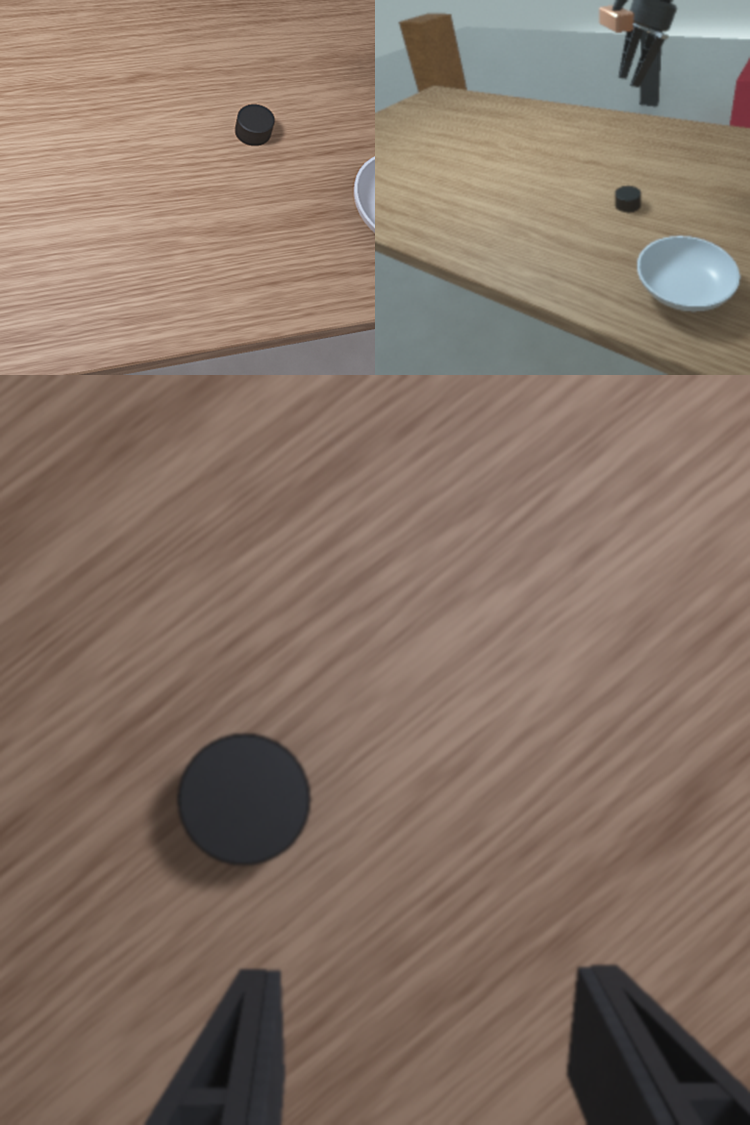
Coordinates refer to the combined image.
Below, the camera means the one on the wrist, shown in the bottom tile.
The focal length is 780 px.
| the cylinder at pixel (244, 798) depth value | 27.2 centimetres |
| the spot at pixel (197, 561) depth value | 29.9 centimetres |
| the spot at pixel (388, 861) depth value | 30.8 centimetres |
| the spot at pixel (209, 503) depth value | 30.0 centimetres |
